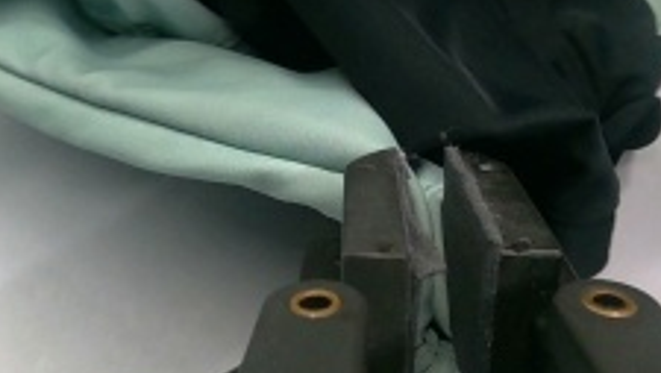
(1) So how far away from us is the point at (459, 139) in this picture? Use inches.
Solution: 4.0
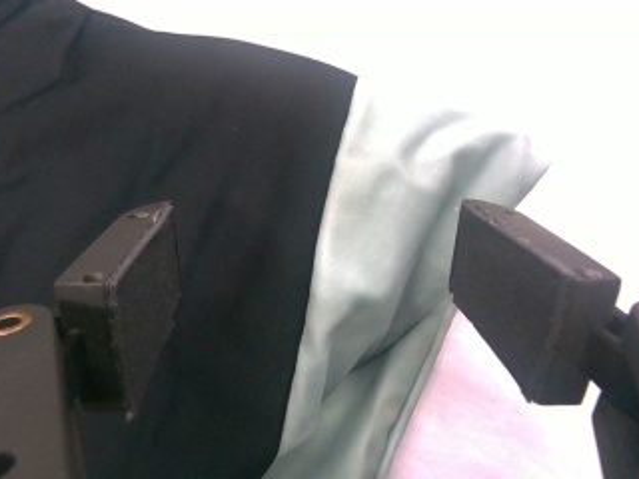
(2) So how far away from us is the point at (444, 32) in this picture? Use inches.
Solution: 7.7
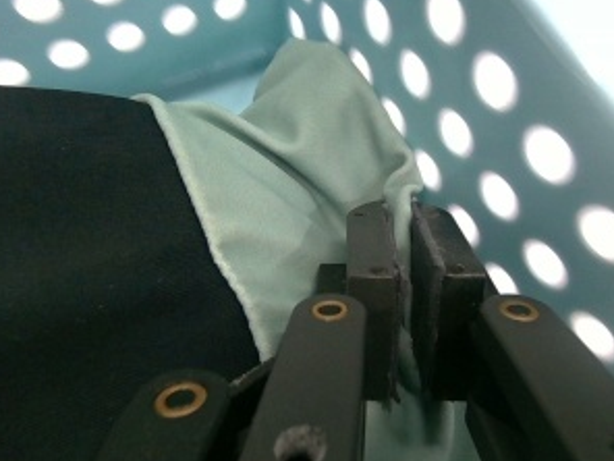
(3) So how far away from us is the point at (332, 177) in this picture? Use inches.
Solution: 4.1
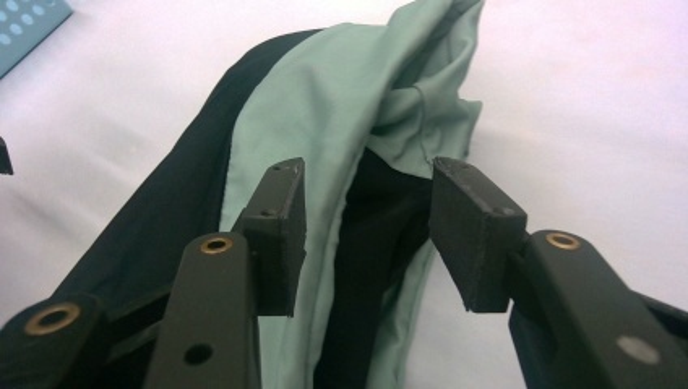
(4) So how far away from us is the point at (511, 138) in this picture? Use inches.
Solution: 8.2
